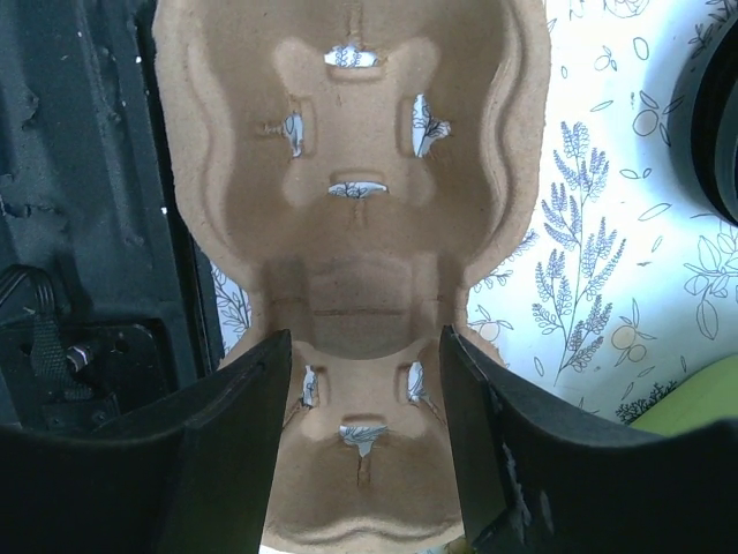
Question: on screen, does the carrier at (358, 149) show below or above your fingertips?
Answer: above

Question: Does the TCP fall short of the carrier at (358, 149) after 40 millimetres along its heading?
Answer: yes

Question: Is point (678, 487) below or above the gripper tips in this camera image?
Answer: below

